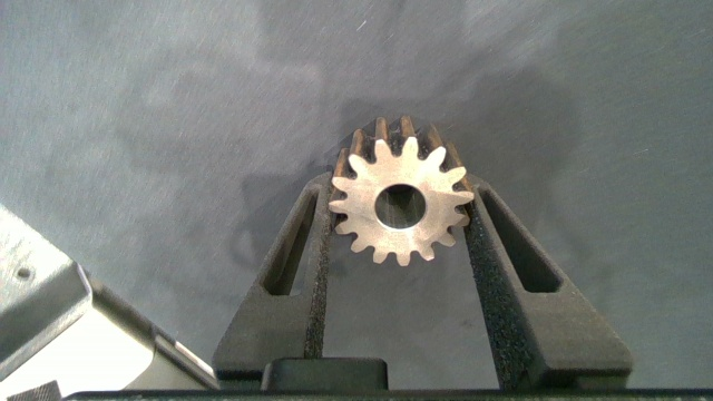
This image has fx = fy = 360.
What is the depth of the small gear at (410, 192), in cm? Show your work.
Real size ≈ 3.9 cm
Edge pixels: (332, 182), (471, 200)
Size in the image = √((471 − 332)² + (200 − 182)²) = 140 px
Distance = focal length × real size ÷ size in the image = 360 × 3.9 ÷ 140 = 10.0 cm
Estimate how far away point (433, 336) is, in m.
0.164
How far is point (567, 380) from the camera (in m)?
0.063
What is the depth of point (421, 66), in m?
0.111
